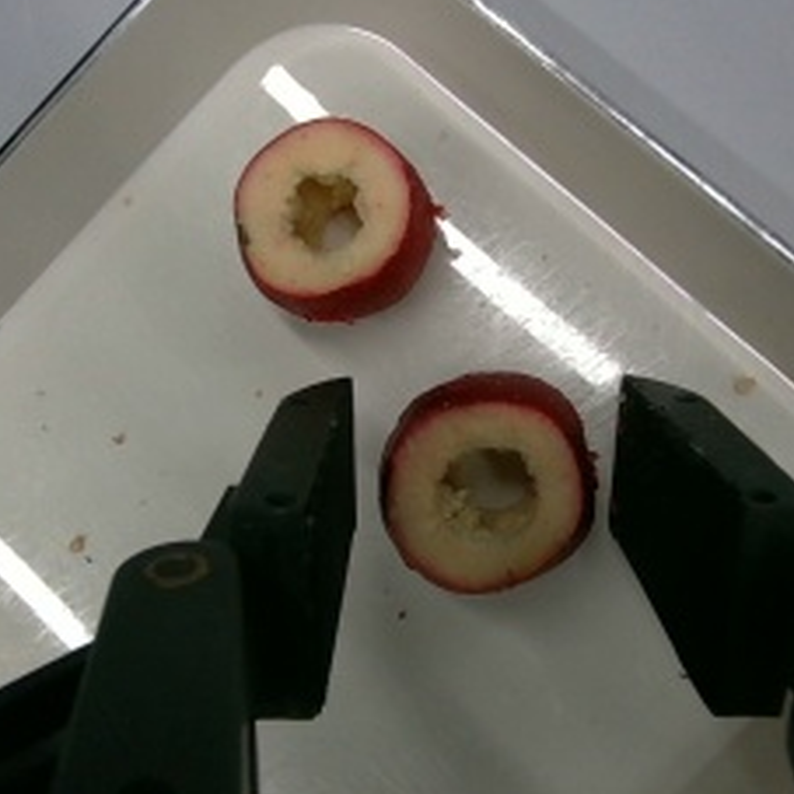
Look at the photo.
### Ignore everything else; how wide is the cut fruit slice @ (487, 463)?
0.028 metres

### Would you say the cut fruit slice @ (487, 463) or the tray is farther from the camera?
the tray

